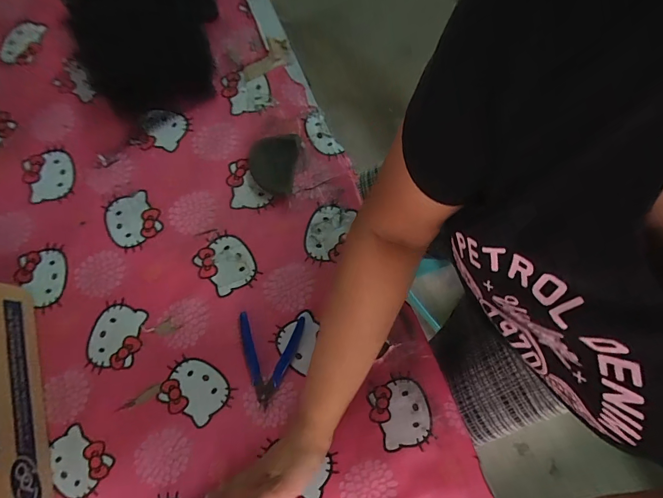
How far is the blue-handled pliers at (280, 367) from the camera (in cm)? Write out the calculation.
Edges: (242, 312), (265, 407)
True size across the view ≈ 12.8 cm
Size in the image = √((265 - 242)² + (407 - 312)²) = 98 px
Focal length ≈ 370 px
Distance from the camera = focal length · true size / size in the image = 370 · 12.8 / 98 = 48.3 cm
